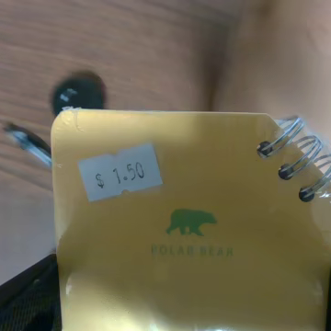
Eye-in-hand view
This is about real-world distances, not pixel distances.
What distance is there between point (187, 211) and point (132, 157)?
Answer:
2.1cm.
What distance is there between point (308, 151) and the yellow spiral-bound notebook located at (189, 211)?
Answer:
3.5cm.
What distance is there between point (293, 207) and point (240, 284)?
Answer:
2.6cm.
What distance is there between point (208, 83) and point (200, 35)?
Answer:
4.8cm.
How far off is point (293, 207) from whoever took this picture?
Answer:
7.8cm.
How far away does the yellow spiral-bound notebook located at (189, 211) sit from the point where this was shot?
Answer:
8.1cm.
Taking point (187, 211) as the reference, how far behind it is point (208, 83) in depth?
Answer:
21.5cm.
